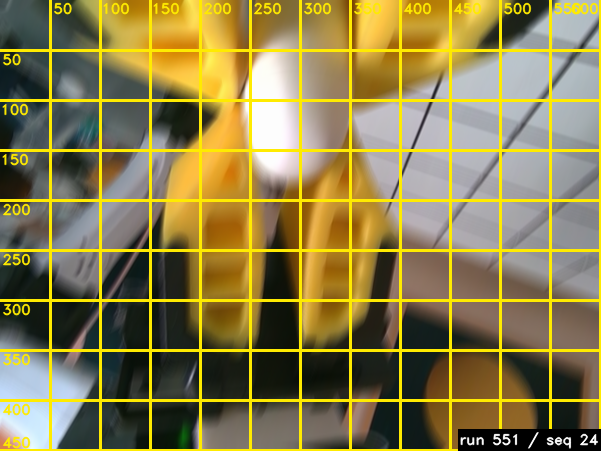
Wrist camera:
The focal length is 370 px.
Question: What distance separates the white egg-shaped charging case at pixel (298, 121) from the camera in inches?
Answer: 2.7 inches

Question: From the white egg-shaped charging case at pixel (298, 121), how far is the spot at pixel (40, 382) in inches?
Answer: 12.0 inches

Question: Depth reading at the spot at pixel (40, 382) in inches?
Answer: 10.5 inches

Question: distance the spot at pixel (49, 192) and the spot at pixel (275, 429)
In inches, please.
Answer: 48.9 inches

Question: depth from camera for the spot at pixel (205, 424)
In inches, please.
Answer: 5.0 inches

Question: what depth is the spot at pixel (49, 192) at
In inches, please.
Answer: 43.5 inches

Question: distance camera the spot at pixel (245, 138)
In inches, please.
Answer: 3.4 inches

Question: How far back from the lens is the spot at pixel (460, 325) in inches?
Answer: 26.2 inches

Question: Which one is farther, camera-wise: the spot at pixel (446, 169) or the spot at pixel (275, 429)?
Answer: the spot at pixel (446, 169)

